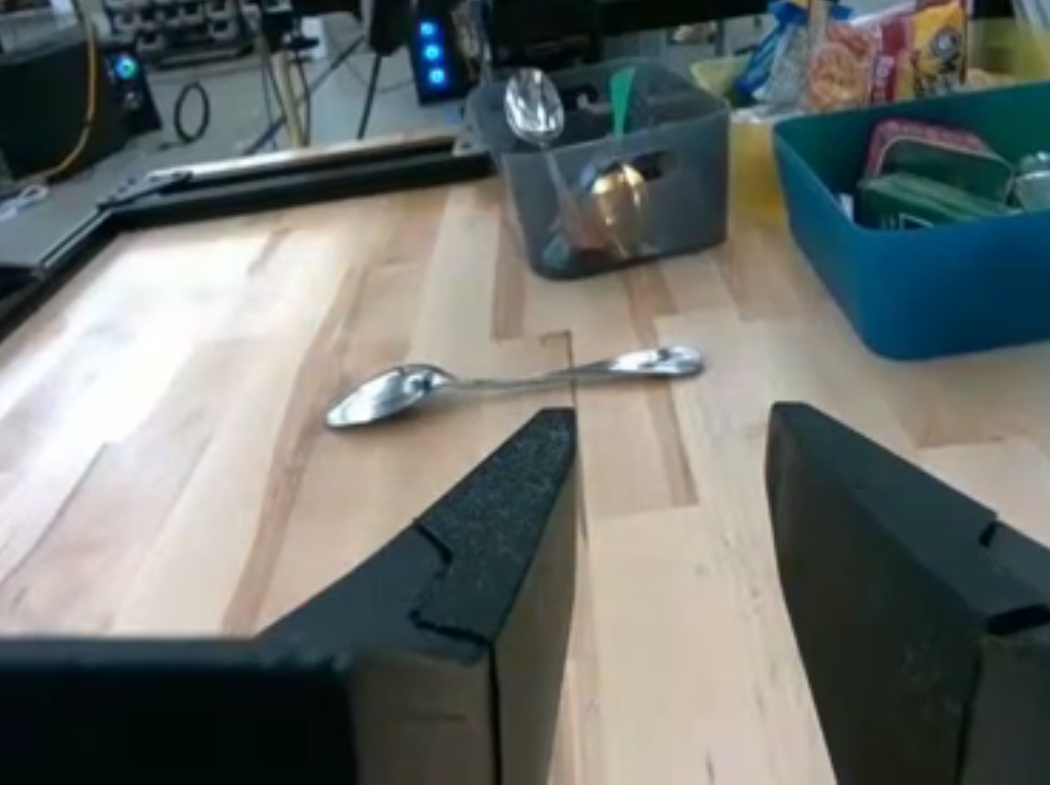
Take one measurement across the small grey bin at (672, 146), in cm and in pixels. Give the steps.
Actual span ≈ 12.8 cm
Opposite edges: (505, 180), (726, 156)
Apparent span = √((726 − 505)² + (180 − 156)²) = 222 px
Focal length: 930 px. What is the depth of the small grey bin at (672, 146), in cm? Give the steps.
Depth = focal length × actual span ÷ apparent span = 930 × 12.8 ÷ 222 = 53.6 cm
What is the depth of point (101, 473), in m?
0.427
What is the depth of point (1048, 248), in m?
0.387
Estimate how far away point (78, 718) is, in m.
0.036
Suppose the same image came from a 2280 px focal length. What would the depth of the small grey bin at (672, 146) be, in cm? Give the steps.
Depth = focal length × actual span ÷ apparent span = 2280 × 12.8 ÷ 222 = 131.5 cm
